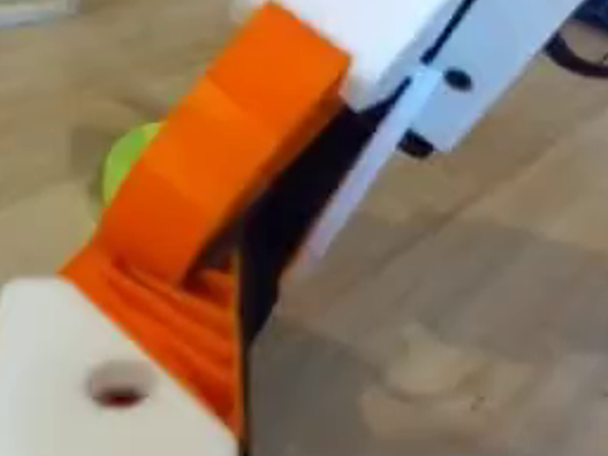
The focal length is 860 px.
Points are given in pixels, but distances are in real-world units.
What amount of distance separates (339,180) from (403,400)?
7.48 inches

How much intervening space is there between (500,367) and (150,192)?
0.284 m

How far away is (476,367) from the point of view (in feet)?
1.296

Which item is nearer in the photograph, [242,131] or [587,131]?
[242,131]

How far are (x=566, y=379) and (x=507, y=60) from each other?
23.3 centimetres

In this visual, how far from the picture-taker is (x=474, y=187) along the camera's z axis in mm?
500

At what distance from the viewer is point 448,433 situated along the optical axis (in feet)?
1.193

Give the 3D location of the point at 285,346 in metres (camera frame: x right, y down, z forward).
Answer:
(-0.009, 0.051, 0.376)

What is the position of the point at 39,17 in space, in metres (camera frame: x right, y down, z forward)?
(-0.166, -0.132, 0.522)

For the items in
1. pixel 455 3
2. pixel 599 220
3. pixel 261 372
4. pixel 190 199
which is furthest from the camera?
pixel 599 220

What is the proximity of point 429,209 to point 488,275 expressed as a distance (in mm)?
51

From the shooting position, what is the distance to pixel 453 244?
0.456 metres

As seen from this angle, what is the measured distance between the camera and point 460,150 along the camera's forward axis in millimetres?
527

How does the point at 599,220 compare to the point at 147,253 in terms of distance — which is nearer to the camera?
the point at 147,253

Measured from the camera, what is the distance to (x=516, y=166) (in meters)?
0.528

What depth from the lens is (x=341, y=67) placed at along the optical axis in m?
0.157

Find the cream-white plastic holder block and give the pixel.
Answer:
(88, 421)

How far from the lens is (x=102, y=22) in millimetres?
541
